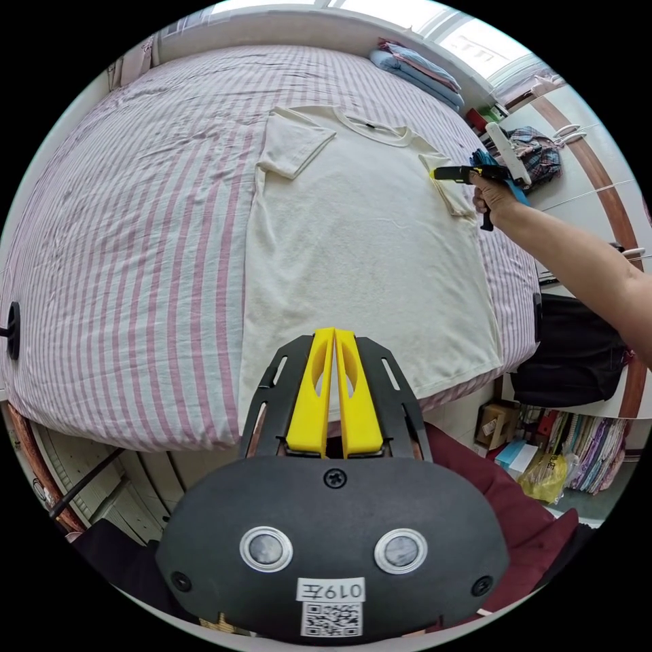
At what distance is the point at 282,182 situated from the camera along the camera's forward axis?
0.250 m

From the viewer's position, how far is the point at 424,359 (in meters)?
0.302

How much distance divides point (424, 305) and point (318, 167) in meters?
0.312

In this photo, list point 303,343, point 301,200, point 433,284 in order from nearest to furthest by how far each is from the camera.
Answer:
point 303,343 → point 301,200 → point 433,284

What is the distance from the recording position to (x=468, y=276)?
35.8 cm

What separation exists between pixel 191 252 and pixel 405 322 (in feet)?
1.134

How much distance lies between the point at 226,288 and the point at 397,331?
260mm

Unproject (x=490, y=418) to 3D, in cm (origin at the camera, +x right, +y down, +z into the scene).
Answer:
(137.9, 75.3, 117.8)

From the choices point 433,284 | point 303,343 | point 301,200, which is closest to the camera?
point 303,343

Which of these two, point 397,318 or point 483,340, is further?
point 483,340

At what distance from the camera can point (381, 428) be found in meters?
0.067

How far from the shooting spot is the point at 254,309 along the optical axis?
9.23 inches

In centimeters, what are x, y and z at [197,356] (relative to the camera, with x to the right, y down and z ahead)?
(-17.2, 3.4, 21.7)

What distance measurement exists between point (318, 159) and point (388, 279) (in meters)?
0.259

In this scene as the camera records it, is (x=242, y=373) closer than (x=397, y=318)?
Yes

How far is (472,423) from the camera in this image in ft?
4.140

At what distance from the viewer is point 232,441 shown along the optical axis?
0.753ft

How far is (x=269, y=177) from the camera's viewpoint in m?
0.244

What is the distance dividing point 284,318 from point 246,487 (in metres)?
0.214

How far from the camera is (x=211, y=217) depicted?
0.747ft

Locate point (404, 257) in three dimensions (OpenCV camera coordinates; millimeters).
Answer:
(133, -127, 307)

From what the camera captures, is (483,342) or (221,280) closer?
(221,280)

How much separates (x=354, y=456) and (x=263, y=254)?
25.5 centimetres
